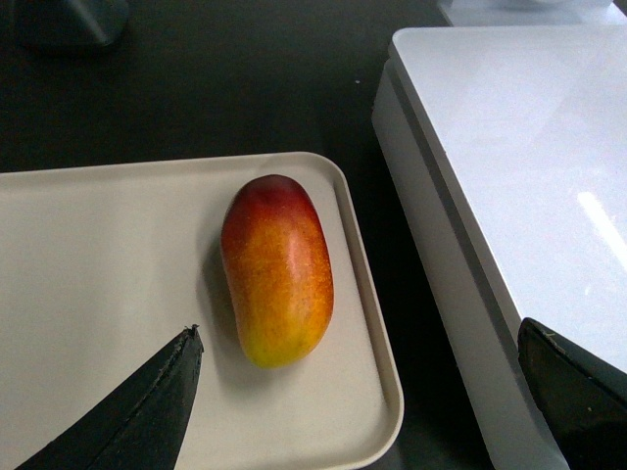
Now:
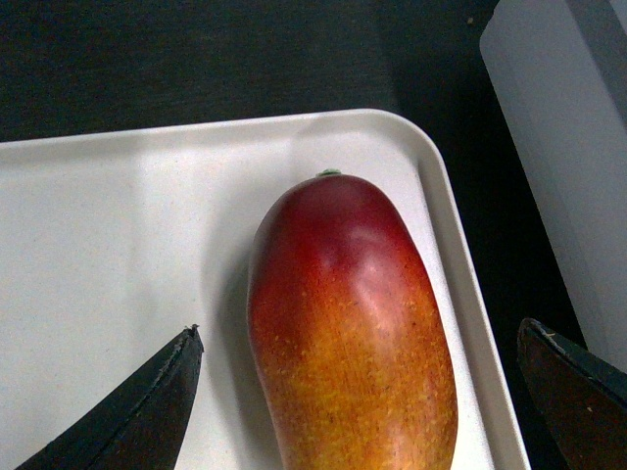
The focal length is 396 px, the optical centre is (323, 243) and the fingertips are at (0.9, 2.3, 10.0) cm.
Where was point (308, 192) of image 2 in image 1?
[257, 180]
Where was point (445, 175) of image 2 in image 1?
[346, 188]
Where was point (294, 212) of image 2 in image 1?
[248, 189]
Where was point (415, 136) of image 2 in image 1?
[331, 167]
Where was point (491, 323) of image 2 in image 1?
[370, 266]
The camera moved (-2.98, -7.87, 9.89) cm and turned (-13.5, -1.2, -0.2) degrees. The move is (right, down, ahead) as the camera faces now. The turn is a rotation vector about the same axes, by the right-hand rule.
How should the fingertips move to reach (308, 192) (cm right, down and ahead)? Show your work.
In image 1: (257, 180)
Lens distortion: small
Corrected for the turn = (257, 180) rotated by (13.5, 1.2, 0.2) degrees = (262, 79)
Shift in y = 79 - 192 = -113 px
Pixels from centre = 79 - 243 = -164 px
Depth = (focal length × move down - pixels from centre × move ahead) / shift = (396 × (-7.87) - (-164) × 9.89) / (-113) = (-3116.52 - (-1621.96)) / (-113) = -1494.56 / (-113) = 13.2 cm
Right of the camera = (x - centre x) × depth / focal length = (308 - 323) × 13.2 / 396 = -0.5 cm
Down from the camera = (y - centre y) × depth / focal length = (192 - 243) × 13.2 / 396 = -1.7 cm
Offset = (right, down, depth) - fingertips = (-0.5, -1.7, 13.2) - (0.9, 2.3, 10.0) = (-1.4, -4.0, 3.2) cm
Is that point where the fingertips would close? no
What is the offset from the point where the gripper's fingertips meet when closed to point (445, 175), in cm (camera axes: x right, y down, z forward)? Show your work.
In image 1: (346, 188)
Lens distortion: small
Corrected for the turn = (346, 188) rotated by (13.5, 1.2, 0.2) degrees = (356, 88)
Shift in x = 356 - 445 = -89 px
Pixels from centre = 356 - 323 = 33 px
Depth = (focal length × move right - pixels from centre × move ahead) / shift = (396 × (-2.98) - 33 × 9.89) / (-89) = (-1180.08 - 326.37) / (-89) = -1506.45 / (-89) = 16.9 cm
Right of the camera = (x - centre x) × depth / focal length = (445 - 323) × 16.9 / 396 = 5.2 cm
Down from the camera = (y - centre y) × depth / focal length = (175 - 243) × 16.9 / 396 = -2.9 cm
Offset = (right, down, depth) - fingertips = (5.2, -2.9, 16.9) - (0.9, 2.3, 10.0) = (4.3, -5.2, 6.9) cm
Is that point where the fingertips would close? no
